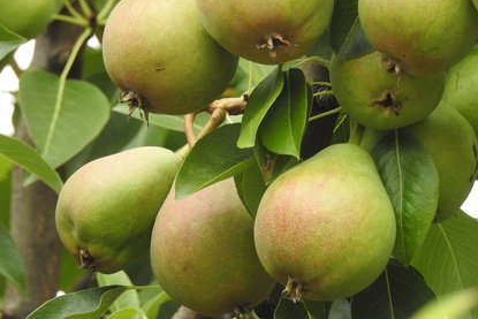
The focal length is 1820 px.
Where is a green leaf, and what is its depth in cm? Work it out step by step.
Position in the image: (408, 189)
Edge pixels: (400, 130), (409, 261)
Size in the image = √((409 − 400)² + (261 − 130)²) = 131 px
True size ≈ 6.6 cm
Depth = focal length × true size / size in the image = 1820 × 6.6 / 131 = 91.7 cm
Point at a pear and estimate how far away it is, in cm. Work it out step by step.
Position in the image: (326, 225)
Edge pixels: (295, 299), (357, 145)
Size in the image = √((357 − 295)² + (299 − 145)²) = 166 px
True size ≈ 7.8 cm
Depth = focal length × true size / size in the image = 1820 × 7.8 / 166 = 85.5 cm
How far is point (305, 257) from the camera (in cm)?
84.8
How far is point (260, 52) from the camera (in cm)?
88.8
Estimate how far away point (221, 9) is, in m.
0.869
